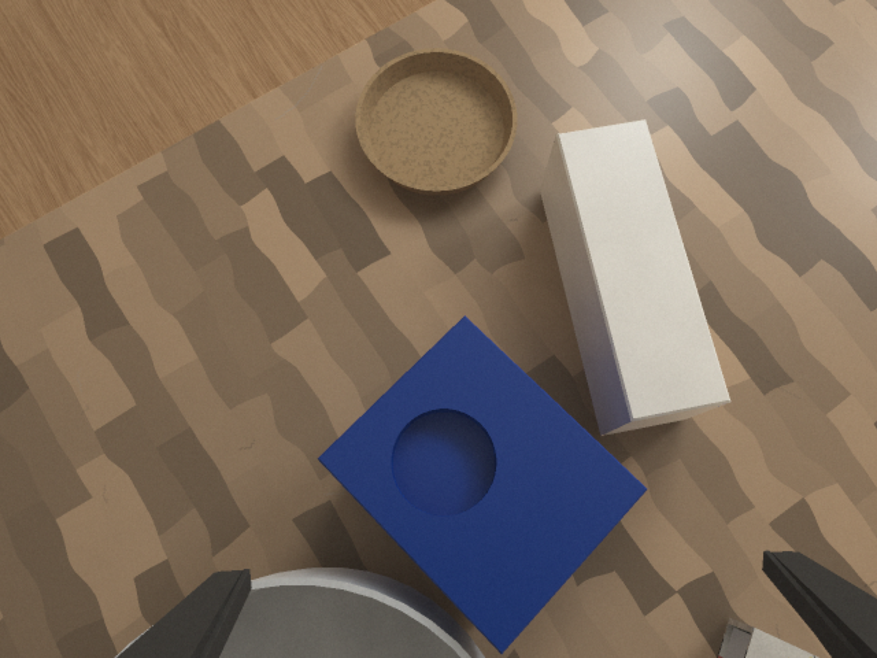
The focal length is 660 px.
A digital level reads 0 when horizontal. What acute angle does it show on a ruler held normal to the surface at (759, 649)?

90 deg

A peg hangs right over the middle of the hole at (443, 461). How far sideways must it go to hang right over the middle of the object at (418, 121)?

0.14 m

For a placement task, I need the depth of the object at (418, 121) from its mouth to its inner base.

0.01 m

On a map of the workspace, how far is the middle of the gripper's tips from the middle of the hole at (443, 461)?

0.03 m

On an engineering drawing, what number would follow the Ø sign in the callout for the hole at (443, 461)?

0.03 m

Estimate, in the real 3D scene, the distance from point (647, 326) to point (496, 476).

0.07 m

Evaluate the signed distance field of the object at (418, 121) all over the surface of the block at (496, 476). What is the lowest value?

0.07 m

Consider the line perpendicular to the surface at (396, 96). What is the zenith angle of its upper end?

0 deg

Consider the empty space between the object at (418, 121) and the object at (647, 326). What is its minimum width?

0.02 m

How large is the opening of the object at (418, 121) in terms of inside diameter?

0.06 m

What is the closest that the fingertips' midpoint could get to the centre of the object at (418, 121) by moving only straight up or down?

0.17 m

